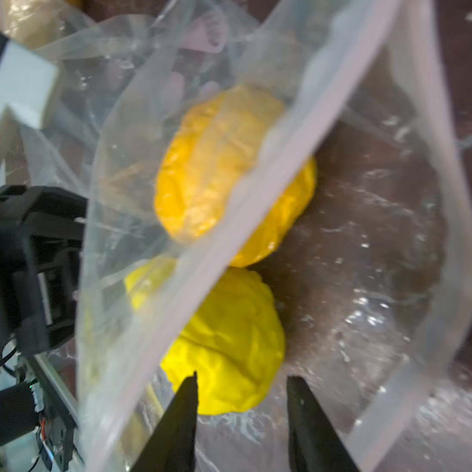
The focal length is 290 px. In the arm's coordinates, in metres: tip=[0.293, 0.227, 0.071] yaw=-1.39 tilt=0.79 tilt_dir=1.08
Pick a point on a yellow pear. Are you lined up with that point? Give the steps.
Yellow pear: at (228, 343)
Where the gripper would land, going straight down: (319, 336)
Gap right in the image ≈ -0.023 m
Gap up in the image ≈ 0.003 m
Image right, in the arm's axes = (cos(yaw), sin(yaw)) = (cos(-1.39), sin(-1.39)) = (0.180, -0.984)
Image up, in the arm's axes = (-sin(yaw), cos(yaw)) = (0.984, 0.180)
Move = gap right × image right + gap up × image up = -0.023 × (0.180, -0.984) + 0.003 × (0.984, 0.180) = (-0.001, 0.023) m
Target = tip + move = (0.293, 0.227) + (-0.001, 0.023) = (0.292, 0.250) m
Distance to move = √((-0.001)² + 0.023²) = 0.023 m
Lined up (within 0.02 m)? 0.023 ≥ 0.02, so no
